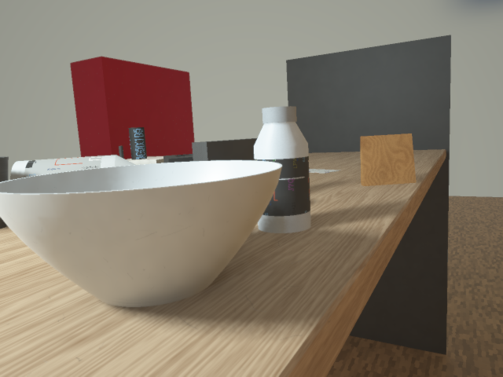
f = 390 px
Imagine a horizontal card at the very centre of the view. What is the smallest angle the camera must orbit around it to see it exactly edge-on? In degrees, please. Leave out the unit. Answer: 8
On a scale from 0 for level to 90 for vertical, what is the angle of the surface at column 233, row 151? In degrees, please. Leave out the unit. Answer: 90
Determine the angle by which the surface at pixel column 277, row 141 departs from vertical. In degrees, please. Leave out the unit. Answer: 28
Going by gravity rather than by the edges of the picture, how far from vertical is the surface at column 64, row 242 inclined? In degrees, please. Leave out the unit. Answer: 31
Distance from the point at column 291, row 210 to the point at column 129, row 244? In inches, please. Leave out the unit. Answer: 7.4
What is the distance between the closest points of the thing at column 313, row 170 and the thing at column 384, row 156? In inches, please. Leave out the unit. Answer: 7.5
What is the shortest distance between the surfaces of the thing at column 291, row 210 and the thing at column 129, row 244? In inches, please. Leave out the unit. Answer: 1.9
